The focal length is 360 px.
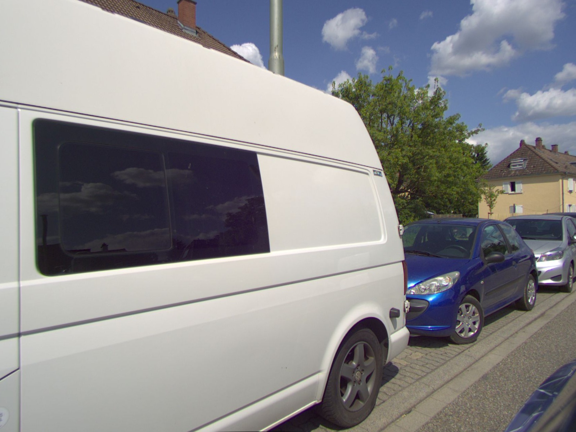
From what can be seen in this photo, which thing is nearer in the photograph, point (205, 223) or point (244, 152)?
point (205, 223)

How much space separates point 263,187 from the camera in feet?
6.80

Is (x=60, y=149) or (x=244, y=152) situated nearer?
(x=60, y=149)

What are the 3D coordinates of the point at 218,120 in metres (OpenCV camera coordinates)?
(-0.36, -0.48, 1.83)

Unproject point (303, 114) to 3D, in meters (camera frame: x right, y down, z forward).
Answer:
(0.10, -0.68, 2.50)

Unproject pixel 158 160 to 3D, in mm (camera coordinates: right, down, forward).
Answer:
(-620, -257, 1658)

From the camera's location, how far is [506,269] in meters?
5.07

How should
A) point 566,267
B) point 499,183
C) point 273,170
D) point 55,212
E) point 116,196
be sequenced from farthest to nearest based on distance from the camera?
point 499,183 → point 566,267 → point 273,170 → point 116,196 → point 55,212

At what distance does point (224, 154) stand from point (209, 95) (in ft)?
1.02

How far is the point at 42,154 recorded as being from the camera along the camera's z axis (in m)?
1.28

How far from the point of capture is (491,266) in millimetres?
4775

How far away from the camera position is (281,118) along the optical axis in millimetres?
2355

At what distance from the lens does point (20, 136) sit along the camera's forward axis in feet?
4.18

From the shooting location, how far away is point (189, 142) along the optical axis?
5.99 feet

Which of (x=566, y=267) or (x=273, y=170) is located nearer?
(x=273, y=170)

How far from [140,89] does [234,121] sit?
49 cm

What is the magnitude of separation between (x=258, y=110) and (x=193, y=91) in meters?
0.44

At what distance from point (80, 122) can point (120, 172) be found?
0.27 metres

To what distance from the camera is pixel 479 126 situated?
24041mm

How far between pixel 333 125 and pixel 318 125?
0.61ft

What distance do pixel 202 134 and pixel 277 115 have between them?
66cm

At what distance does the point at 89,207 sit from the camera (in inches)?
58.6

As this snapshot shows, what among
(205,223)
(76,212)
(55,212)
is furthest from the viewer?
(205,223)
